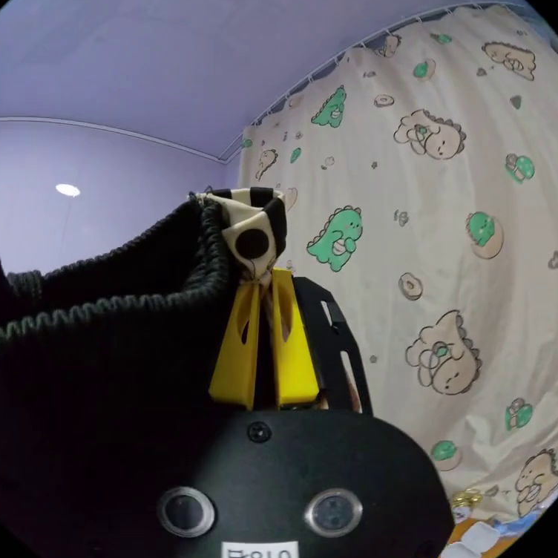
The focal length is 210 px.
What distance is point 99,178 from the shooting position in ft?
4.167

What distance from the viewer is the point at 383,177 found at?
0.522m

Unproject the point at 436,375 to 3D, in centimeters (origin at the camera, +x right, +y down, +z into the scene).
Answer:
(35.4, 21.7, 36.4)

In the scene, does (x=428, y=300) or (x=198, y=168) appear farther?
(x=198, y=168)

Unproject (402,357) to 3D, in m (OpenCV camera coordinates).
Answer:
(0.298, 0.188, 0.437)

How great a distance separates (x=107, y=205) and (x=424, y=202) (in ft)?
6.862

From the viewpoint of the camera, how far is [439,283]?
394 mm

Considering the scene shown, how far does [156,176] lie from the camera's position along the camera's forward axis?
1.585 meters

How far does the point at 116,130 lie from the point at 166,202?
94.7 centimetres

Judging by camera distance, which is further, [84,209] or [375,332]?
[84,209]

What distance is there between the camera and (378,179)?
536 mm

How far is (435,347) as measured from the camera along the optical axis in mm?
380

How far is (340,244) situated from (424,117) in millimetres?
479

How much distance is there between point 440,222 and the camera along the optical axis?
400 millimetres

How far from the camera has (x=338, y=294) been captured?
601 millimetres

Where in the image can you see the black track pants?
(92,324)

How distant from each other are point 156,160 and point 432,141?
2.096 meters

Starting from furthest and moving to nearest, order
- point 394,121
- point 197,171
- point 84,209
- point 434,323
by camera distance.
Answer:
point 197,171 > point 84,209 > point 394,121 > point 434,323
